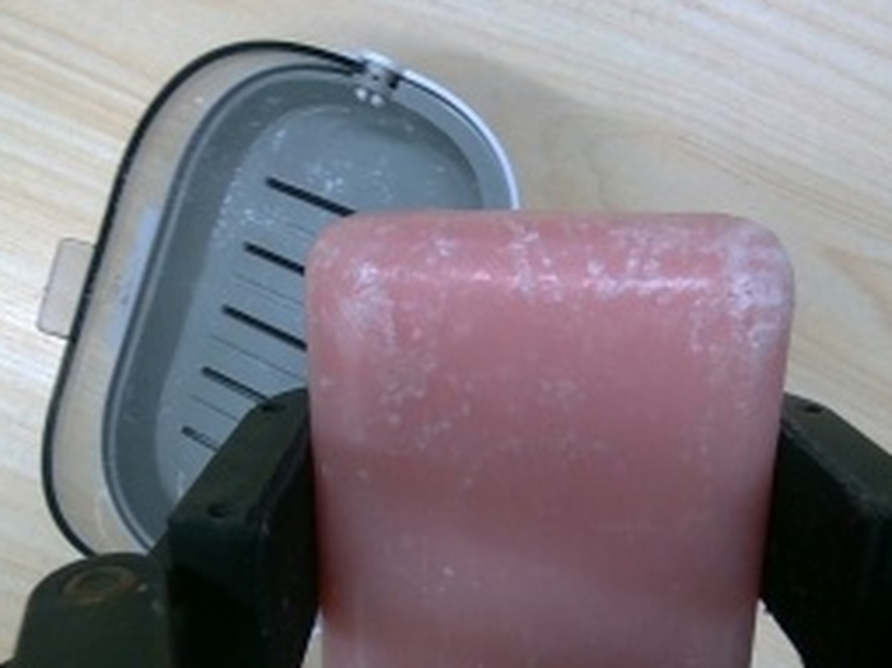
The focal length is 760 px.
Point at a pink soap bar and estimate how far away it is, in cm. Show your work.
Pixel: (547, 351)
Opposite edges: (323, 514), (764, 514)
Size in pixels = 764 − 323 = 441 px
Physical size ≈ 4.5 cm
Depth = focal length × physical size / size in pixels = 760 × 4.5 / 441 = 7.8 cm
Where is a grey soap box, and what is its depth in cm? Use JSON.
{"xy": [295, 134], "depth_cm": 17.9}
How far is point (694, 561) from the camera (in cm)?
7.5
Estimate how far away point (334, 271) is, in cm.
7.3
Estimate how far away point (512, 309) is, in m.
0.07
